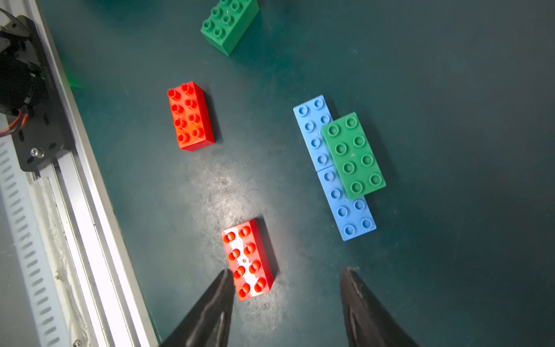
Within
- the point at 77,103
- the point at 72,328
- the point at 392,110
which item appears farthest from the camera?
the point at 77,103

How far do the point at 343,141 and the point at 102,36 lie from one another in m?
0.349

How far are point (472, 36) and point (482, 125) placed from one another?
0.090 meters

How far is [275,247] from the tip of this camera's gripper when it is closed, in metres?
0.116

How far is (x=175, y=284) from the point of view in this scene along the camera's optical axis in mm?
220

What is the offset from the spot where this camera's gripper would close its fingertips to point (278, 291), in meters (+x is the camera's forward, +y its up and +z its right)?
(0.108, -0.067, -0.002)

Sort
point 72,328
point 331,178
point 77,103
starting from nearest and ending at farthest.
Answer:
1. point 331,178
2. point 72,328
3. point 77,103

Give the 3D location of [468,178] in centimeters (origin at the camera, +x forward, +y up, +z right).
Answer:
(19.0, -0.6, 18.5)

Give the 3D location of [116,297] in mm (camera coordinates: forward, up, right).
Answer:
(228, -139, -192)

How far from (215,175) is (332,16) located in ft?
0.712

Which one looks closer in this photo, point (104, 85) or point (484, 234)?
point (484, 234)

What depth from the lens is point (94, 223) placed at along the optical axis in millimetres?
242

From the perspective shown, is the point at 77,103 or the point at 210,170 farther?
the point at 77,103

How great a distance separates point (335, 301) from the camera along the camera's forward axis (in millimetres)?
195

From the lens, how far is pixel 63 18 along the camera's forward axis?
0.920ft

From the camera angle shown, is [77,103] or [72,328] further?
[77,103]

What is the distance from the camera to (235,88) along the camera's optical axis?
23.1cm

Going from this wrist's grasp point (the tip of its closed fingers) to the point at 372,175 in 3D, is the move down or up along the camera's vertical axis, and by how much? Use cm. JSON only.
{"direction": "up", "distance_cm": 4.7}

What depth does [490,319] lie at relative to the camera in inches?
6.96

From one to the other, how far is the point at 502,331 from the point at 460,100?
204mm

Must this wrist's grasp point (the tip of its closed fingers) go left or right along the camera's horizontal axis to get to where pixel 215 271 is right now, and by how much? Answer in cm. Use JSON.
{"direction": "left", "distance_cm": 7.1}

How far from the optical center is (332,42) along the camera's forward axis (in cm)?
22.0

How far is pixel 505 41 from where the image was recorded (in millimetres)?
197

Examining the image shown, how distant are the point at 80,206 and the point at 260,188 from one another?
237 mm

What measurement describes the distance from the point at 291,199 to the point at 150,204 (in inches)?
6.70

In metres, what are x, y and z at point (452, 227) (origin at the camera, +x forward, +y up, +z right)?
(0.187, -0.050, 0.167)

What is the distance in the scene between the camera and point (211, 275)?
0.705 feet
